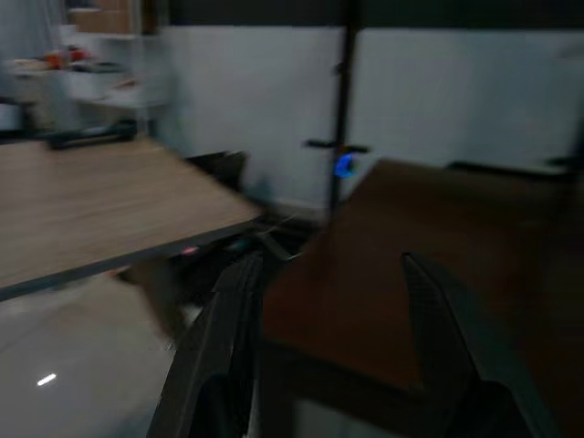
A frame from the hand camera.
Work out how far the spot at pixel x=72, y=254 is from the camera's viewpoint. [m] 0.418 metres
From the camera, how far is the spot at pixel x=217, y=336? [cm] 7.4 centimetres
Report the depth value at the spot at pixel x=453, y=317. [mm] 78 millimetres
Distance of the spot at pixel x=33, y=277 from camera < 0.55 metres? yes
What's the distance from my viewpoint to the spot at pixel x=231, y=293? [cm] 8.6 centimetres
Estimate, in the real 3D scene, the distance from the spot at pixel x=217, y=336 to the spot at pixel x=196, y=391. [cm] 1.2 centimetres
